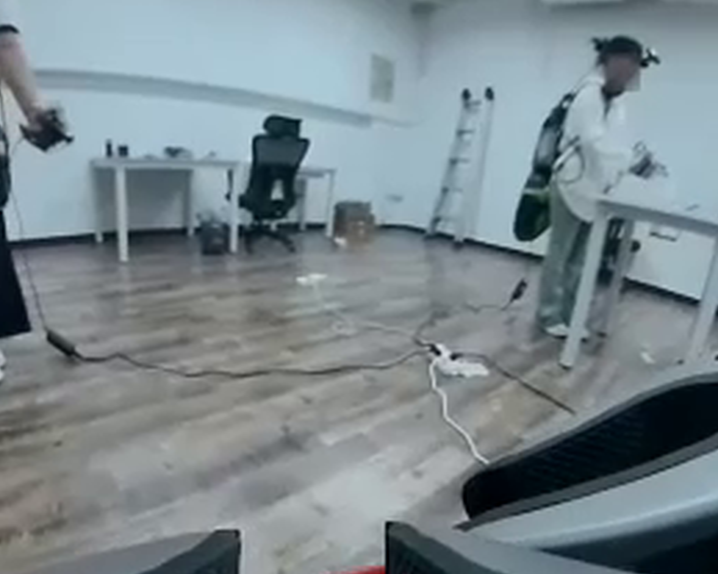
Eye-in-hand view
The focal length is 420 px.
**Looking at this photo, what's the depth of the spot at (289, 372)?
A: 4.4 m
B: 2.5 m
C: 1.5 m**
C: 1.5 m

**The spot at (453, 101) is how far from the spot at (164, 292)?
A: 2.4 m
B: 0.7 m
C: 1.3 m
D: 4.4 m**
D: 4.4 m

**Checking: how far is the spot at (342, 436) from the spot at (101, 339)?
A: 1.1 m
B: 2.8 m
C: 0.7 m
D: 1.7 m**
A: 1.1 m

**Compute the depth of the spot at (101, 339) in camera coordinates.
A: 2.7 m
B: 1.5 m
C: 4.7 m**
B: 1.5 m

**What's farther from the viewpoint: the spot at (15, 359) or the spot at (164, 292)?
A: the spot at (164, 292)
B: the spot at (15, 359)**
A: the spot at (164, 292)

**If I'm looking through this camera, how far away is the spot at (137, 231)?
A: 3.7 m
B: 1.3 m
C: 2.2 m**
A: 3.7 m

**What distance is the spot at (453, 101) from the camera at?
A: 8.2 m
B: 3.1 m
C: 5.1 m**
C: 5.1 m

